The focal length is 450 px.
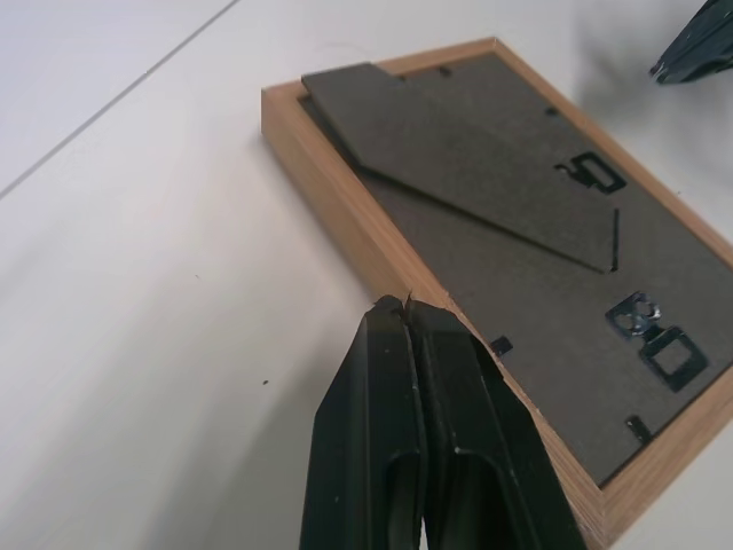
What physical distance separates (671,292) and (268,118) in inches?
5.93

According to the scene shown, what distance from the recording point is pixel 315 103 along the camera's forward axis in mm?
154

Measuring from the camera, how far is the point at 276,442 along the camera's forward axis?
12.3cm

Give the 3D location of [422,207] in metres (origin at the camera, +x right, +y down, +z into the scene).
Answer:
(0.017, -0.022, 0.142)

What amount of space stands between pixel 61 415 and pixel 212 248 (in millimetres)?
63

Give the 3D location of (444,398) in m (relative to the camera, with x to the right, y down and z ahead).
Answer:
(0.011, 0.017, 0.064)

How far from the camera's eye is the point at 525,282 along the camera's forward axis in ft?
0.45

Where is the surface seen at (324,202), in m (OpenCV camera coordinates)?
(-0.014, -0.025, 0.152)

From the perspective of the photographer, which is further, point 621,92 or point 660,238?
point 621,92

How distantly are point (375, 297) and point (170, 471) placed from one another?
0.248 feet

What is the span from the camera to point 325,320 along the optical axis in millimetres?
144

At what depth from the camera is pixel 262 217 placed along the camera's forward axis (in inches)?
6.28

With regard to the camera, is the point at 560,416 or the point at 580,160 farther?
the point at 580,160

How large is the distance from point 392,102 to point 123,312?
0.365ft

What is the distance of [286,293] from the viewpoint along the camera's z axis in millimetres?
147

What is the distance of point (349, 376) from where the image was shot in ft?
0.24

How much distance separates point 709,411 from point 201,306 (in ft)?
0.49

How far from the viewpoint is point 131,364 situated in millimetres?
127

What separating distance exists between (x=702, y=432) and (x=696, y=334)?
32 millimetres

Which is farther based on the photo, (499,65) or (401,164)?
(499,65)

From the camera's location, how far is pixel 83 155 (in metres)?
0.16
